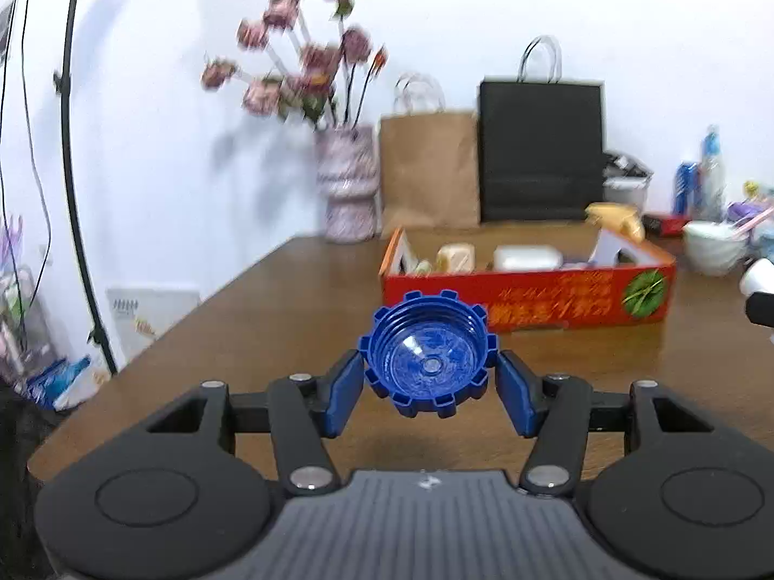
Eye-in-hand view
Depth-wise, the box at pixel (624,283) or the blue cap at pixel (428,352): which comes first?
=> The blue cap.
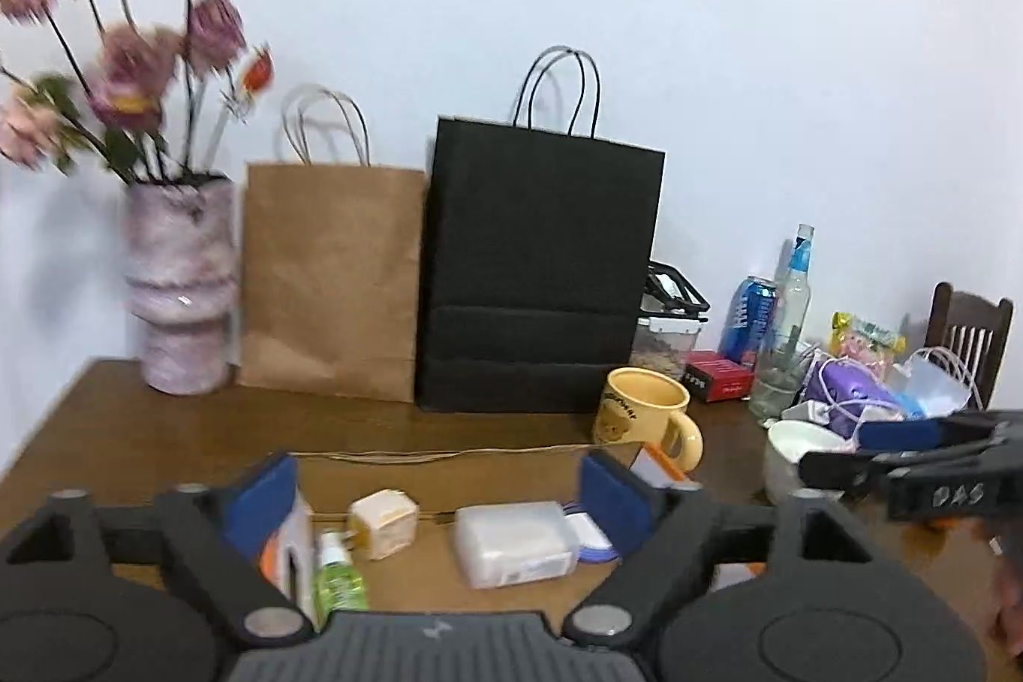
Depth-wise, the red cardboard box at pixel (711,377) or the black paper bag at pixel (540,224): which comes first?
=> The black paper bag.
